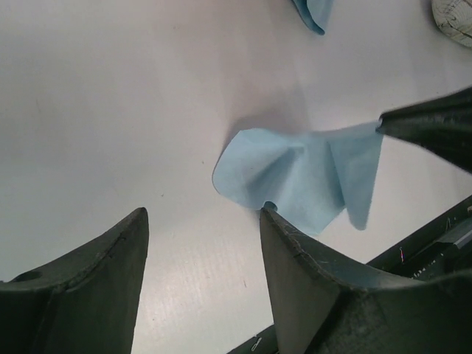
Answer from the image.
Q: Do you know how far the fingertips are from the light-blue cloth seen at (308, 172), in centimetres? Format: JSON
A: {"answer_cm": 15.2}
